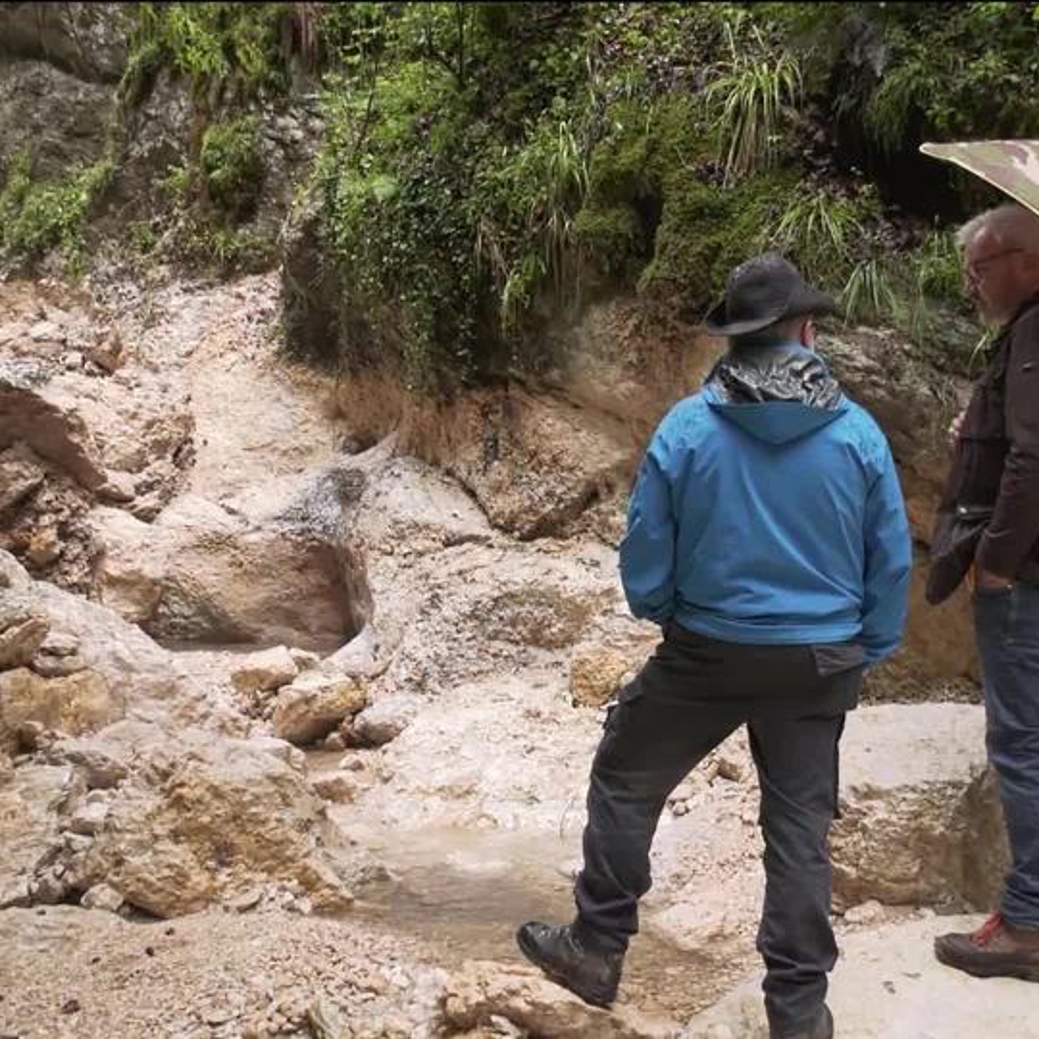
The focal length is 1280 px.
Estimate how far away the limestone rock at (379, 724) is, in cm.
669.9
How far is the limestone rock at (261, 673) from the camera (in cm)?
711.3
